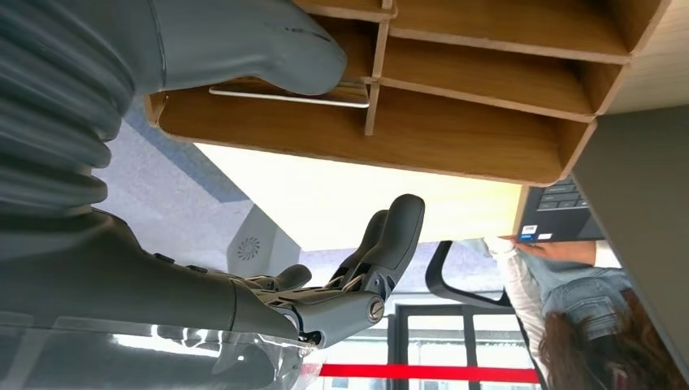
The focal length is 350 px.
Query: For the surface at (x=596, y=339) and the organizer near (x=455, y=121), how much farther from the camera is the first?
Result: 0.500 m.
Query: Which is the more faraway one, the surface at (x=359, y=127) or the surface at (x=221, y=158)?
Result: The surface at (x=221, y=158).
Query: what depth is the surface at (x=320, y=217) at
Result: 0.516 m.
Query: Where along the depth axis is the surface at (x=237, y=253), counting from the camera?
Result: 1.321 m.
Query: Checking: how far is the surface at (x=215, y=123) from my camera right now?
Result: 0.165 m.
Query: How far would I have to move to get from the organizer near (x=455, y=121) to the surface at (x=359, y=127) in a straight line?
Result: 0.051 m.
Query: How far is the surface at (x=666, y=307) from me, looking through this camera?
Result: 0.161 m.
Query: Calculate the distance from the surface at (x=320, y=217) to the surface at (x=596, y=339).
Result: 0.610 m.
